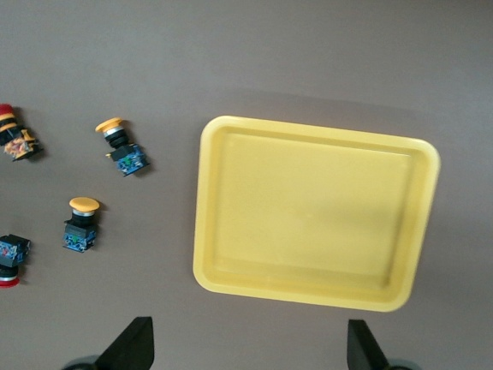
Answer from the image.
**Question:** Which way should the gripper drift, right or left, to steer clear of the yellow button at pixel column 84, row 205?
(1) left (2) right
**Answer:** 2

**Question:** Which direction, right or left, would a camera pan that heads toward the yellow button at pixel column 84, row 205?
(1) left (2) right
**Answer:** 1

